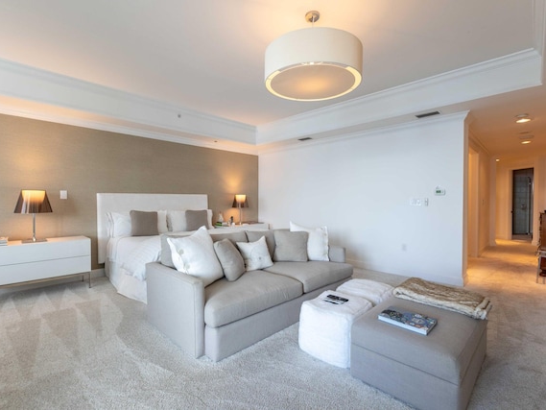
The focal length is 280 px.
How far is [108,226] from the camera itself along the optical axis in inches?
173

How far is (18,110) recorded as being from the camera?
370 centimetres

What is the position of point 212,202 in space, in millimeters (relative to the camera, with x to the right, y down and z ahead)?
(-1265, -58, 5857)

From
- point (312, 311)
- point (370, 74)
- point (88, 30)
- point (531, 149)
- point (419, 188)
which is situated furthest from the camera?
point (531, 149)

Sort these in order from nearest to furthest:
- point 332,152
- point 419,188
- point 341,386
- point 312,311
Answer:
point 341,386 → point 312,311 → point 419,188 → point 332,152

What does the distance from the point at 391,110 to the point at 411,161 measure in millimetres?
909

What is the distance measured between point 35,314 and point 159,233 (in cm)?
184

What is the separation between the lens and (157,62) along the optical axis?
10.6 feet

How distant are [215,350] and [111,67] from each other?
3338mm

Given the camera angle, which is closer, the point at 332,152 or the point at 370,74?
the point at 370,74

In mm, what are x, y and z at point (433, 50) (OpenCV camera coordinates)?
(1682, -1621, 2939)

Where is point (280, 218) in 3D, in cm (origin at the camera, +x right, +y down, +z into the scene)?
(17, 30, 629)

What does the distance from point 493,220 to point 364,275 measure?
18.1 ft

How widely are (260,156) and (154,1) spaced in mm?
4533

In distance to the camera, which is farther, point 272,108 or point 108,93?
point 272,108

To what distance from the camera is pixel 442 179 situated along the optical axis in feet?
13.5

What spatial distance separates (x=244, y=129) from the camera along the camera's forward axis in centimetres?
577

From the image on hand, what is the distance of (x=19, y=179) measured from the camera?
3738mm

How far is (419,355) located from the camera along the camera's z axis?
1.58 meters

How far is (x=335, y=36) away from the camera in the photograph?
1961mm

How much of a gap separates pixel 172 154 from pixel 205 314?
12.7ft

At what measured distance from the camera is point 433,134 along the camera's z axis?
4.18 meters

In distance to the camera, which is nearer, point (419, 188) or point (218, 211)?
point (419, 188)
